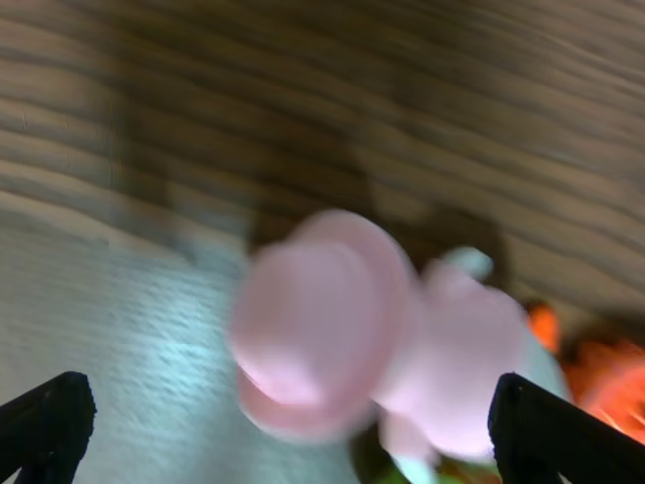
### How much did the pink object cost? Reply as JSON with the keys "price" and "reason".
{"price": null, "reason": "The photo shows no price, so the cost can't be told from it."}

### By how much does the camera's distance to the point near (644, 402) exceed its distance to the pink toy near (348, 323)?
Along the optical axis, the point near (644, 402) is offset behind the pink toy near (348, 323) by 5.6 centimetres.

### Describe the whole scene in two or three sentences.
A blurry, pink, toy-like figure with a rounded head or hat lies on a surface that is partly brown wood grain and partly shiny grey. Bright orange and some green things are partly visible at the lower right. Two black gripper fingers reach in from the left and right edges.

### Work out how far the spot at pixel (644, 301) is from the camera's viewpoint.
The spot at pixel (644, 301) is at a depth of 18.8 centimetres.

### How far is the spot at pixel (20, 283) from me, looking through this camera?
The depth of the spot at pixel (20, 283) is 14.4 centimetres.

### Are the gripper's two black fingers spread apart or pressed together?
Spread apart

